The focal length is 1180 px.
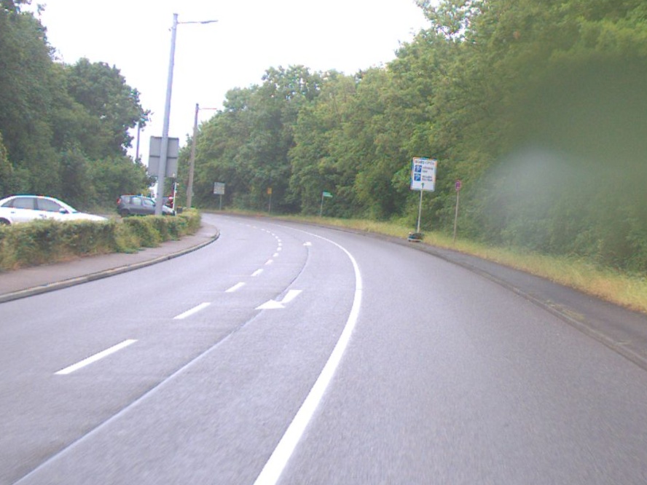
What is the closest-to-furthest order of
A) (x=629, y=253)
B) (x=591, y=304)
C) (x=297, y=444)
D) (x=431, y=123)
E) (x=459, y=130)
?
1. (x=297, y=444)
2. (x=591, y=304)
3. (x=629, y=253)
4. (x=459, y=130)
5. (x=431, y=123)

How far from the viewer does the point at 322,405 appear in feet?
31.8

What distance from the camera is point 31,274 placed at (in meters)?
25.1

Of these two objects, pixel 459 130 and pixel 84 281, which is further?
pixel 459 130

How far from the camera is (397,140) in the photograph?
77228 millimetres

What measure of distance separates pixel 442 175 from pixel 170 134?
86.7ft

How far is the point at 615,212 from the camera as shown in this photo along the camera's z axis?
1176 inches

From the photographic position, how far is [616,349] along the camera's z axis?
1359 cm

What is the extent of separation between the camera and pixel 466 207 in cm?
5945

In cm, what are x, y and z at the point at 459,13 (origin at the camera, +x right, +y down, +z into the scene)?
(764, -1238, 6600)

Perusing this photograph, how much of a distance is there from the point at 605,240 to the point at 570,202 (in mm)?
6829

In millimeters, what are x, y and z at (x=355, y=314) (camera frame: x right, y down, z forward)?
(520, 1082, 18663)

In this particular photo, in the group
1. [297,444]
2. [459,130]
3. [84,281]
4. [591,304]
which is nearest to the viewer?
[297,444]

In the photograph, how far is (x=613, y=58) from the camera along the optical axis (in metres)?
20.7

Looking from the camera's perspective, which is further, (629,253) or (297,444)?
(629,253)

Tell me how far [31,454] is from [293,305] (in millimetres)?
12246

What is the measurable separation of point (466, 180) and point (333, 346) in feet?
150

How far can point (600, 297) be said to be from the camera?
21.7 meters

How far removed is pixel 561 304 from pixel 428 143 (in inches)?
2082

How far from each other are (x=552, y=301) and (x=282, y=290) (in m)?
5.80

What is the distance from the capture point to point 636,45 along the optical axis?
20.5m

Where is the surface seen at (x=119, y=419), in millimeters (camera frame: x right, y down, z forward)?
(-1503, 1257, 9080)
